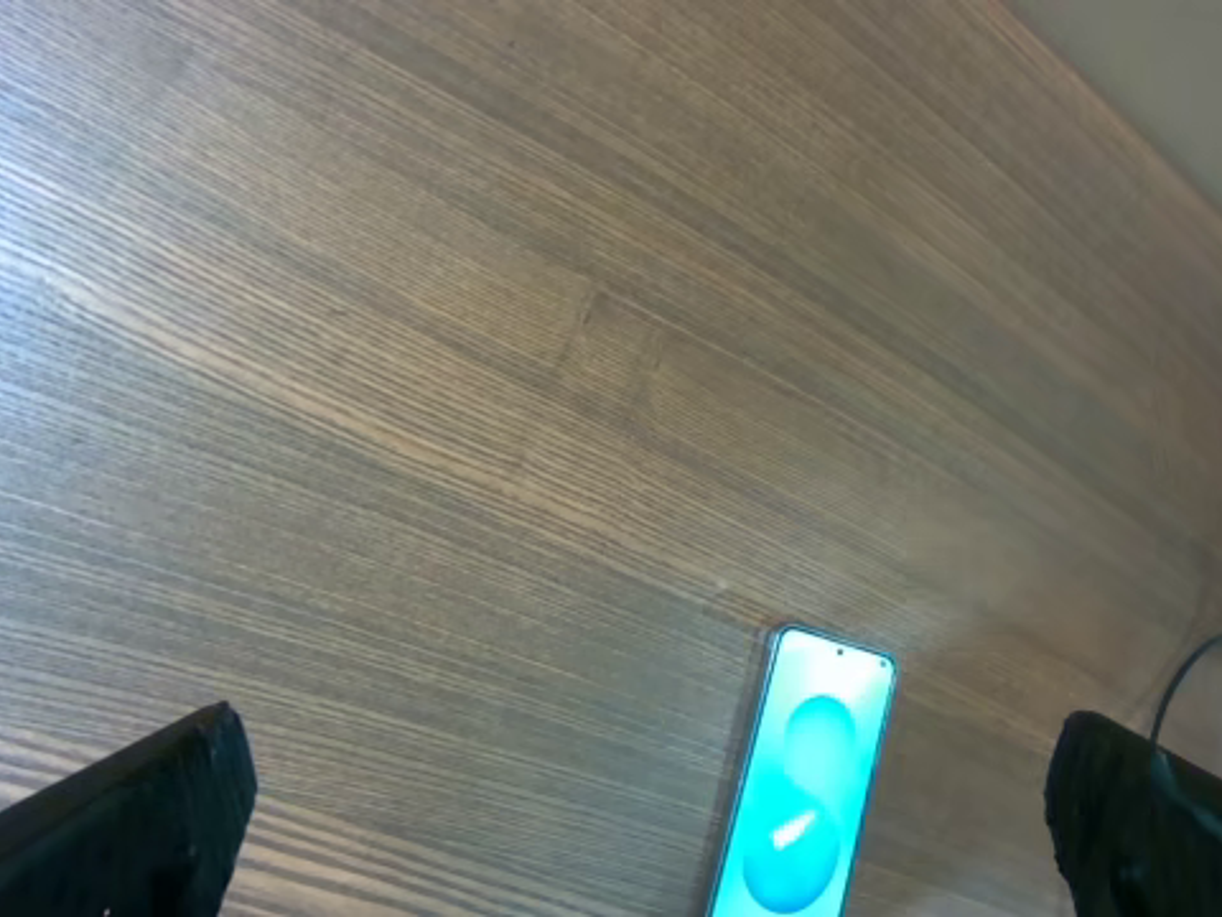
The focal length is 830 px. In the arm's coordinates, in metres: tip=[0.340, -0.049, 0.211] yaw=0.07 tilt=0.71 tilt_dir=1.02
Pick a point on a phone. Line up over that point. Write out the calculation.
Phone: pixel (828, 676)
Spot straight below the gripper: (378, 609)
Gap right in the picture ≈ 0.195 m
Gap up in the picture ≈ -0.034 m
Picture right, in the arm's axes = (cos(yaw), sin(yaw)) = (cos(0.07), sin(0.07)) = (0.998, 0.070)
Picture up, in the arm's axes = (-sin(yaw), cos(yaw)) = (-0.070, 0.998)
Move = gap right · picture right + gap up · picture up = 0.195 · (0.998, 0.070) + (-0.034) · (-0.070, 0.998) = (0.197, -0.020) m
New position = tip + move = (0.340, -0.049) + (0.197, -0.020) = (0.537, -0.069) m
Length of the move = √(0.197² + (-0.020)²) = 0.198 m
Already lined up (within 0.02 m)? 0.198 ≥ 0.02, so no
